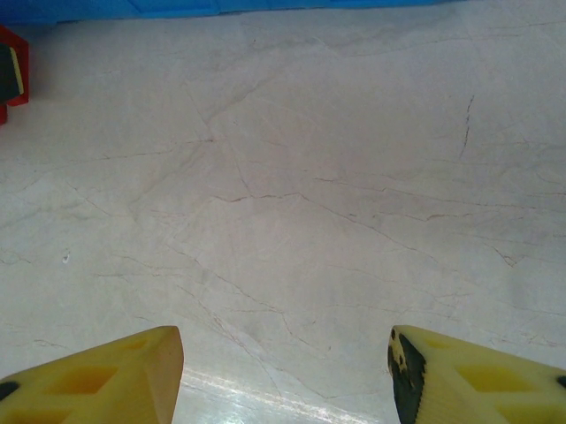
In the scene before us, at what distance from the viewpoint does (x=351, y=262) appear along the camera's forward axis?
240 millimetres

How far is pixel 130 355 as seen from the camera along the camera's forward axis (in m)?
0.074

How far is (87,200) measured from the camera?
295 mm

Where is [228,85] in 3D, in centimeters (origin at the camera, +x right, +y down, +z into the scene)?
(-4.1, -10.3, 28.0)

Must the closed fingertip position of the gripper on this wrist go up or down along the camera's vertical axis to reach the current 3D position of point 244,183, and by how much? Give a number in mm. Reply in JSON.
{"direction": "up", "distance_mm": 58}

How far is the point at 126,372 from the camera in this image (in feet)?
0.219

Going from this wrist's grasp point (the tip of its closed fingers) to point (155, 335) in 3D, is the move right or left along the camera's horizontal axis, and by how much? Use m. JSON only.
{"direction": "left", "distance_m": 0.031}

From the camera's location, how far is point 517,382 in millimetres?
65

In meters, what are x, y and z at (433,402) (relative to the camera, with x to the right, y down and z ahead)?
(0.030, 0.037, 0.067)

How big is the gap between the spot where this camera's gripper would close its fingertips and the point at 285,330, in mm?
158

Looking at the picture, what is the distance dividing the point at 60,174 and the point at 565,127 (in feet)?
1.272

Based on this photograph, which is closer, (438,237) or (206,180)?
(438,237)

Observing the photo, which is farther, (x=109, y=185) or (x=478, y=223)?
(x=109, y=185)

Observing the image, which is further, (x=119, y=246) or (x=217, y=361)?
(x=119, y=246)

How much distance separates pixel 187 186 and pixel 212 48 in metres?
0.119

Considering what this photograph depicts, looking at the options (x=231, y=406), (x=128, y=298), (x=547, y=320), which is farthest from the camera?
(x=128, y=298)

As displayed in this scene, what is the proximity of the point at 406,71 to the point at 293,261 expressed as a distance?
160 mm

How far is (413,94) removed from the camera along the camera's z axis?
0.246 meters

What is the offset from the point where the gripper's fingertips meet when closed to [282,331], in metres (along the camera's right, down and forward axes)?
(0.001, 0.048, 0.151)

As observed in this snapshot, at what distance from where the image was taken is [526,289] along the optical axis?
8.43 inches

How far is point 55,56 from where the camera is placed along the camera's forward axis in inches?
12.81

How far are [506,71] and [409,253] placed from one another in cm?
14.1

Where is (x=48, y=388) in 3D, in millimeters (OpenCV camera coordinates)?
(-42, 32, 63)

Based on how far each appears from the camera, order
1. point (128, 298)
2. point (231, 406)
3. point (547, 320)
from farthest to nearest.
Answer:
1. point (128, 298)
2. point (231, 406)
3. point (547, 320)

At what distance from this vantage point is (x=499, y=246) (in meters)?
0.221

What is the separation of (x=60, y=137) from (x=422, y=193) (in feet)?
1.015

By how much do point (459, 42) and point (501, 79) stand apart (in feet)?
0.130
